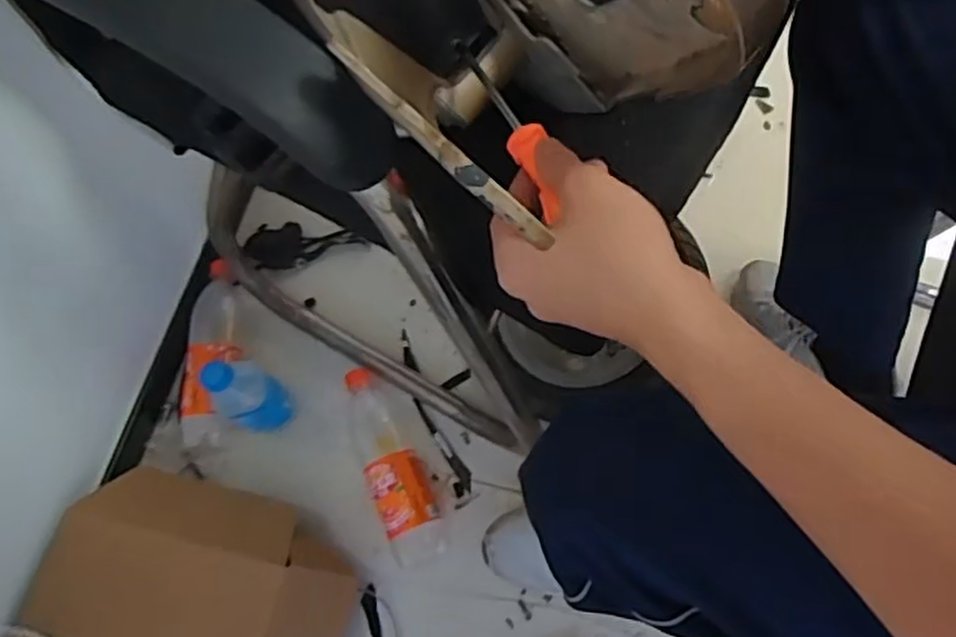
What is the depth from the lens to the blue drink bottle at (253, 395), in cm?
84.1
